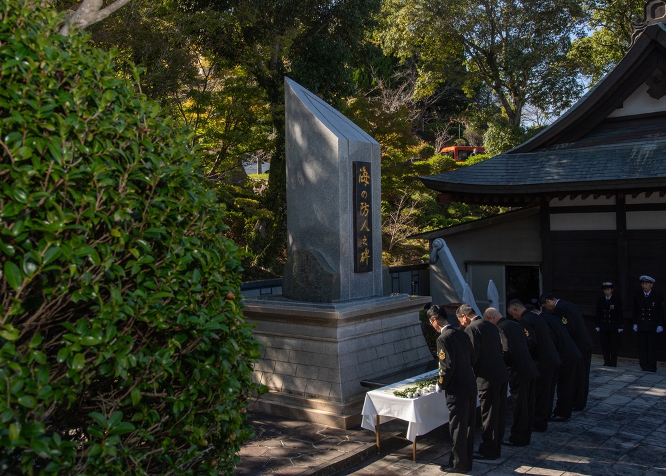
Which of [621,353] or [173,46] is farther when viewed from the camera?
[173,46]

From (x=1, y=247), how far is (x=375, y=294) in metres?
7.01

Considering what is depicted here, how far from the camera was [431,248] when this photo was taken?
564 inches

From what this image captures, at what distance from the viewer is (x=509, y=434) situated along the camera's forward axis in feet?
25.9

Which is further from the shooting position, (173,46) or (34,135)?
(173,46)

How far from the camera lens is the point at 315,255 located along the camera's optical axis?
28.7 ft

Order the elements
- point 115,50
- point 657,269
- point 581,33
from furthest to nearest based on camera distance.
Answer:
point 581,33
point 657,269
point 115,50

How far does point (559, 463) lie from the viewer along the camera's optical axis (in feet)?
22.2

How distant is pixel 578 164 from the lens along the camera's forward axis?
495 inches

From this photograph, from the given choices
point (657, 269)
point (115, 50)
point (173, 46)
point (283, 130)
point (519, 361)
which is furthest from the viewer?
point (283, 130)

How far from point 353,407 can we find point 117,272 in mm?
5408

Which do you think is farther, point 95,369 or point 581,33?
point 581,33

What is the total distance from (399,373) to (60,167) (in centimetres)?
633

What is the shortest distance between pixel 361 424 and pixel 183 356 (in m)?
4.13

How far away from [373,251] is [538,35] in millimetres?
18680

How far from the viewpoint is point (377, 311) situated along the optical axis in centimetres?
861

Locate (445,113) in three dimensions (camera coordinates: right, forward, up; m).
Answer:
(7.30, 37.97, 8.06)

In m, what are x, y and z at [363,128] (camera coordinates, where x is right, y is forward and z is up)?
(0.94, 18.44, 3.45)

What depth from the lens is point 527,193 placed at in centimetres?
1248

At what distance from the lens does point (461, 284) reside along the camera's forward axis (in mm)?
11688

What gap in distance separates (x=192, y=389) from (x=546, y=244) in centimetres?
1119

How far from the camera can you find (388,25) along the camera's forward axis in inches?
1046

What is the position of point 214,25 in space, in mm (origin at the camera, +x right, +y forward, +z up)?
(-3154, 15578, 5644)
